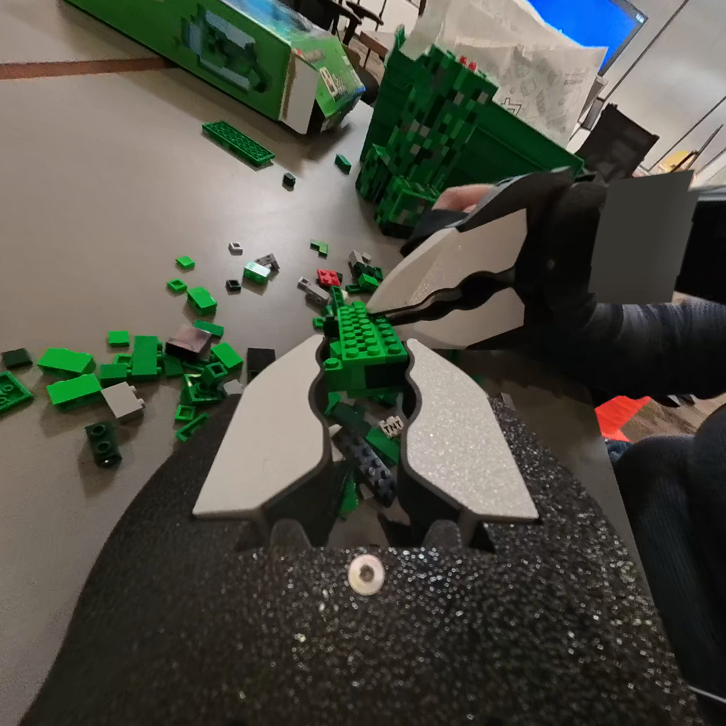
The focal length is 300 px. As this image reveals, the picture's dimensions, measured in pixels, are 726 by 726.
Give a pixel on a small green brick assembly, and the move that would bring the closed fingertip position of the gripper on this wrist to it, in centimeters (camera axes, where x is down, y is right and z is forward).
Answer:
[369,341], offset (0.1, 0.2, -2.3)

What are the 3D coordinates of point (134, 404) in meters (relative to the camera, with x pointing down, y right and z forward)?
(0.019, -0.103, 0.138)

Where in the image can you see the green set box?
(251, 59)

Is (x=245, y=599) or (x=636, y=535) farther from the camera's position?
(x=636, y=535)

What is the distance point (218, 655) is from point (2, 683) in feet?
0.369

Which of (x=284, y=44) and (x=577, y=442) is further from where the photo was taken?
(x=284, y=44)

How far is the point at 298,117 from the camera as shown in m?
0.371

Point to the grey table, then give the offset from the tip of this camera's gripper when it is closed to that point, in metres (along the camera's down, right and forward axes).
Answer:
(98, 196), offset (-0.103, -0.180, 0.063)

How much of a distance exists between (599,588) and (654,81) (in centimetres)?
761.0

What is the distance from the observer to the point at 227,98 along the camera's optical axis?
0.375m

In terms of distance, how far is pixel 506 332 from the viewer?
17.6 centimetres

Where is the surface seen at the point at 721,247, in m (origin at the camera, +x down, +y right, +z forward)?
(-0.047, 0.146, 0.124)

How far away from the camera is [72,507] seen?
0.382 ft

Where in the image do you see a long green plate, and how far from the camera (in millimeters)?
(237, 143), 311 millimeters

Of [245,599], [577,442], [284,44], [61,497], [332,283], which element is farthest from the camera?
[284,44]

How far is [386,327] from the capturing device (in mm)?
133

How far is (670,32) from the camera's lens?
14.160 ft

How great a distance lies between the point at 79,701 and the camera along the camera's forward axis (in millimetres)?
40

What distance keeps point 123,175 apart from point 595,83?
340.8 centimetres

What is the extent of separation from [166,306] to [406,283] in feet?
0.468

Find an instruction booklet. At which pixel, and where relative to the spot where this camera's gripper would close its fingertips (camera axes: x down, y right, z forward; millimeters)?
[522, 67], offset (-393, 217, 271)

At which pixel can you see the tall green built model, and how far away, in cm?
(424,129), 29.0 cm

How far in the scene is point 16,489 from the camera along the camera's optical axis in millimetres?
113
